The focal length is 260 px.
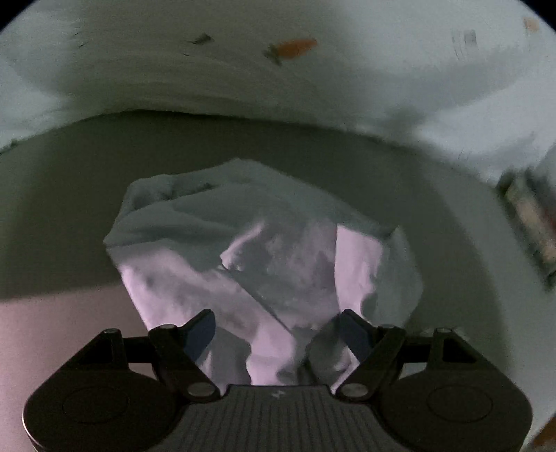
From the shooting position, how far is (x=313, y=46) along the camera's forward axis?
0.294 metres

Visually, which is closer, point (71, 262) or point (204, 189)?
point (71, 262)

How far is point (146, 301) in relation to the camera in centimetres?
21.6

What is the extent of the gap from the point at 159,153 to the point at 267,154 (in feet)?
0.533

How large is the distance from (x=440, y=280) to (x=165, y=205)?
0.369 metres

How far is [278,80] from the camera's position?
1.144ft

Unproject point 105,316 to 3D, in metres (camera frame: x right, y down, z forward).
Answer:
(-0.170, 0.065, 0.208)

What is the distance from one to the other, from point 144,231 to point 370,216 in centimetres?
28.9

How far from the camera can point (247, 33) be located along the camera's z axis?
10.62 inches

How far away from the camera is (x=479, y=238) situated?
38.4 centimetres

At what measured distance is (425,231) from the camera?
1.158ft

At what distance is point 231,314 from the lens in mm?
224

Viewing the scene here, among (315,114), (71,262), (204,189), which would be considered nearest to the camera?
(71,262)

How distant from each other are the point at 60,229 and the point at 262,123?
1.182ft

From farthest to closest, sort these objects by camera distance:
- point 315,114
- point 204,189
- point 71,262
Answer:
point 315,114, point 204,189, point 71,262

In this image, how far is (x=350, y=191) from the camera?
0.359 meters

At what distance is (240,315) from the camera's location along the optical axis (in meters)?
0.224

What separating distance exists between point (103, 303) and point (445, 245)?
47.0 centimetres

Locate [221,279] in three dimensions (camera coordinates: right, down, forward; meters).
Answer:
(-0.051, 0.026, 0.234)

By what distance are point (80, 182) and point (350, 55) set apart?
0.454m

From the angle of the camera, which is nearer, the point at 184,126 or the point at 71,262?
the point at 71,262

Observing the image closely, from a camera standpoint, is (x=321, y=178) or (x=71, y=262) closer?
(x=71, y=262)

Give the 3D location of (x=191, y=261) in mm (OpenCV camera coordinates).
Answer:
(-83, 10, 241)
